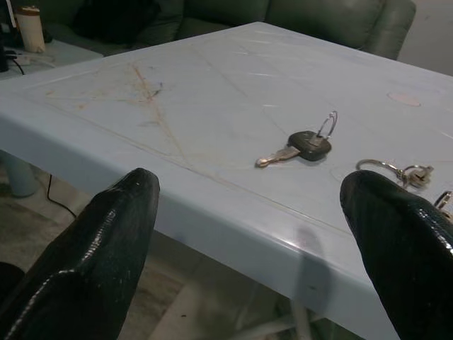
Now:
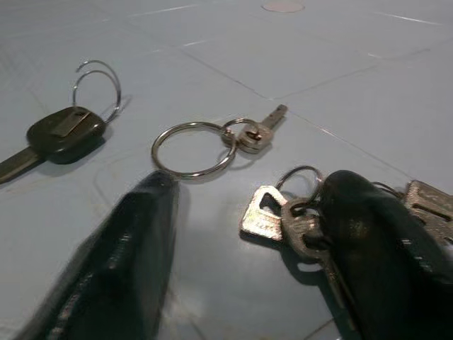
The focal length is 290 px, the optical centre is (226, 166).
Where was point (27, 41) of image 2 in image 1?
[238, 77]
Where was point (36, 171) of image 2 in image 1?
[295, 159]
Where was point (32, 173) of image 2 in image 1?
[294, 160]
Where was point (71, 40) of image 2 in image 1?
[266, 84]
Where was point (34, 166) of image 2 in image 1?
[295, 156]
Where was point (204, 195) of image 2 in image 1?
hidden
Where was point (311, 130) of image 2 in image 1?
[448, 186]
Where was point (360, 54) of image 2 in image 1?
out of view
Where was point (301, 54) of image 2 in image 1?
[428, 138]
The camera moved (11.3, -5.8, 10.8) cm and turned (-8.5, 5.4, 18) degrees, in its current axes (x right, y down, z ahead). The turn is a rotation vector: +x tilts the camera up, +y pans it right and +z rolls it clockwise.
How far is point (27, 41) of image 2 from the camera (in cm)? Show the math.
Same point in image 1: (238, 77)
Lens distortion: small
Without the rotation = (238, 77) rotated by (8.5, -5.4, -18) degrees = (174, 32)
Shift in x = 174 − 27 = 147 px
Pixels from centre = 174 − 226 = -52 px
Depth = (focal length × move right − pixels from centre × move ahead) ÷ shift = (290 × 11.3 − (-52) × 10.8) ÷ 147 = (3277 − (-561.6)) ÷ 147 = 3838.6 ÷ 147 = 26.1 cm
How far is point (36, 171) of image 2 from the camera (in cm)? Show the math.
Same point in image 1: (295, 159)
Lens distortion: small
Without the rotation = (295, 159) rotated by (8.5, -5.4, -18) degrees = (256, 100)
Shift in x = 256 − 36 = 220 px
Pixels from centre = 256 − 226 = 30 px
Depth = (focal length × move right − pixels from centre × move ahead) ÷ shift = (290 × 11.3 − 30 × 10.8) ÷ 220 = (3277 − 324) ÷ 220 = 2953 ÷ 220 = 13.4 cm
